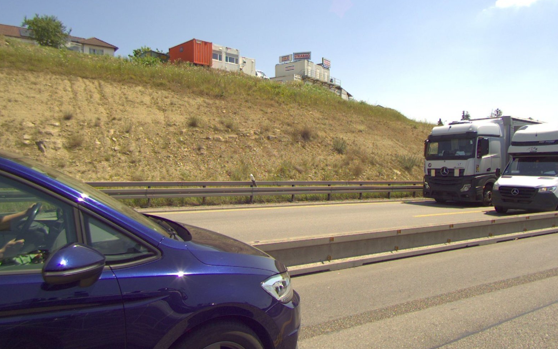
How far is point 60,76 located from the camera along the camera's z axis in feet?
66.6

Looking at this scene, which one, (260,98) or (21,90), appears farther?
(260,98)

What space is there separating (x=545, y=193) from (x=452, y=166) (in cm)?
426

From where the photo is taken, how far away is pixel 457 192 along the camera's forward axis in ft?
53.2

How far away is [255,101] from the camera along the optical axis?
2711cm

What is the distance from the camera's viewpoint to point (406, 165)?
2705 cm

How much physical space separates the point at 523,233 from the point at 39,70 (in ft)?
78.7

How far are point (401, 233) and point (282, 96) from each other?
80.1ft

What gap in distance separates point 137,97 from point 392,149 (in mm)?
19652

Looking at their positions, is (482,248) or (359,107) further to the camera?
(359,107)

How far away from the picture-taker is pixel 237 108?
25.0 m

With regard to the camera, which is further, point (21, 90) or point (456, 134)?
point (21, 90)

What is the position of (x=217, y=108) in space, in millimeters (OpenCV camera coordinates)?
(-4259, -4327, 23952)

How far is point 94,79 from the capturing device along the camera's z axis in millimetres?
21478

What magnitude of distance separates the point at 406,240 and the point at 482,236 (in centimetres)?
239

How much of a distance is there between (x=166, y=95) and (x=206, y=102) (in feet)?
8.76

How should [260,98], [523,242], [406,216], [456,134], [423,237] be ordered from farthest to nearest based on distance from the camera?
[260,98] > [456,134] > [406,216] > [523,242] > [423,237]

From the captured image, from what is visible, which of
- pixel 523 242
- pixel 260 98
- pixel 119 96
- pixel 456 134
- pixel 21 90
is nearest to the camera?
pixel 523 242

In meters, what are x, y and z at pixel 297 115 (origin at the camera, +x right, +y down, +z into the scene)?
(1.47, -4.56, 28.02)

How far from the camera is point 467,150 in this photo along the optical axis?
15949mm

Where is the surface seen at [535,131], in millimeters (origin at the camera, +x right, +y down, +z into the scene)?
(9655, -1576, 13737)

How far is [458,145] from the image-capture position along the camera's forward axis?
57.7 feet

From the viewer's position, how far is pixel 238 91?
27479mm
